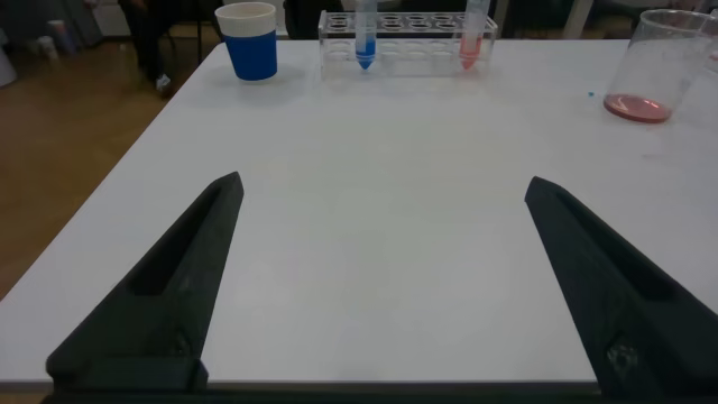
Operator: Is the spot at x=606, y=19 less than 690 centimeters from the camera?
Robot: Yes.
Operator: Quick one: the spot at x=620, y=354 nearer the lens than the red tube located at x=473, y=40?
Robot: Yes.
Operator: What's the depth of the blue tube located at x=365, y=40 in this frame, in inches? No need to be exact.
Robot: 19
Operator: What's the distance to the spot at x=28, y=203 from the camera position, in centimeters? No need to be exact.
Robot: 139
